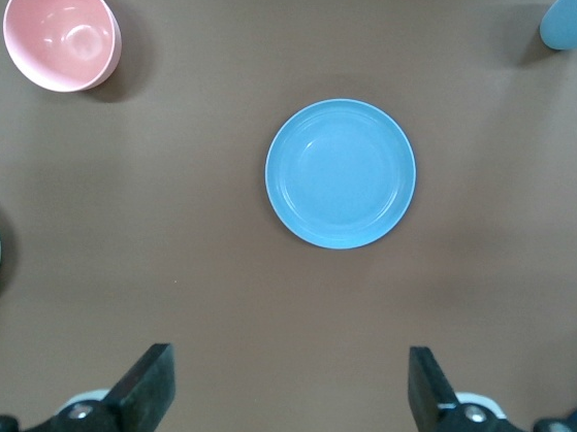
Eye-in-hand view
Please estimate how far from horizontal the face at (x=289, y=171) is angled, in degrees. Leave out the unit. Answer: 10
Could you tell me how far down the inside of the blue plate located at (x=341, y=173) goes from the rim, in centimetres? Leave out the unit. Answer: 1.2
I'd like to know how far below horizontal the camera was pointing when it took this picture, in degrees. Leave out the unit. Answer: 79
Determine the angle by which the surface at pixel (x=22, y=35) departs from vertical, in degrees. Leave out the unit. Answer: 38
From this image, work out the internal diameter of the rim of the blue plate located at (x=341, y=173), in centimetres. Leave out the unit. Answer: 18.8
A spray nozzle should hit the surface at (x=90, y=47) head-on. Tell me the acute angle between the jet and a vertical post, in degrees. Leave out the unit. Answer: 5
